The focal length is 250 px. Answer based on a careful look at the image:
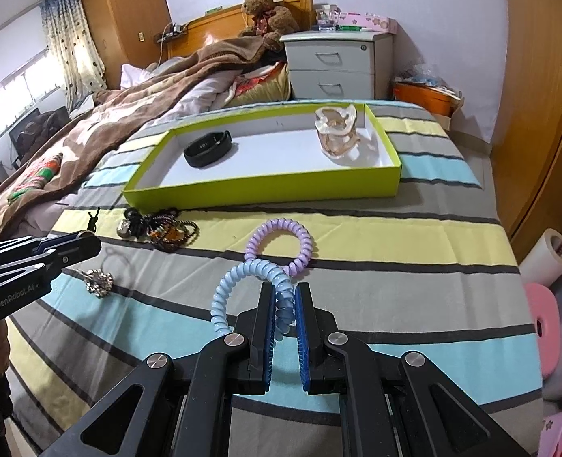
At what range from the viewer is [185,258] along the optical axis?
0.20 metres

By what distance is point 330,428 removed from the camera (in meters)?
0.10

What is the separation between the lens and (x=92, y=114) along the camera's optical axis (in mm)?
1274

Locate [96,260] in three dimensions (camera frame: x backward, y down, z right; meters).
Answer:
(-0.211, 0.035, -0.197)

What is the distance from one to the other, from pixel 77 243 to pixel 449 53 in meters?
1.48

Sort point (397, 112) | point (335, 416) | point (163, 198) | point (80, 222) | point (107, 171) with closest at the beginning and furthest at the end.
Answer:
point (335, 416) < point (163, 198) < point (80, 222) < point (397, 112) < point (107, 171)

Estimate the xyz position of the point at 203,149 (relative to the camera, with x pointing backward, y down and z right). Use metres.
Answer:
(-0.309, -0.105, -0.103)

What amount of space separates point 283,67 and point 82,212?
1.04m

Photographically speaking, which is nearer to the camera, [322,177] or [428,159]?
[322,177]

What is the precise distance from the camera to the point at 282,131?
0.31 m

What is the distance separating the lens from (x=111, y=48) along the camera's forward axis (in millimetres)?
1415

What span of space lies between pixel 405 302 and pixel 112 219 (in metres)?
0.31

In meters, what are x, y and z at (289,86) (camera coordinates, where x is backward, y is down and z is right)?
(-0.999, -0.641, 0.039)

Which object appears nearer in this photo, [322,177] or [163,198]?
[322,177]

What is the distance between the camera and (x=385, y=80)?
917mm

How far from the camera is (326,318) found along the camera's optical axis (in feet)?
0.30

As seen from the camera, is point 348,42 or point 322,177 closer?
point 322,177

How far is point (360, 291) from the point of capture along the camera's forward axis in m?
0.15

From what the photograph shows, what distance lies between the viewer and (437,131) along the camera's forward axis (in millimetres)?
277

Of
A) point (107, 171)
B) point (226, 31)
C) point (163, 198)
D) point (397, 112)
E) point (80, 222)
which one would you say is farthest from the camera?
point (226, 31)

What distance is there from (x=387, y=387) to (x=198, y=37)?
7.156 feet

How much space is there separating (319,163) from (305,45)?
34.61 inches

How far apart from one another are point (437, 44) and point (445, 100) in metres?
0.34
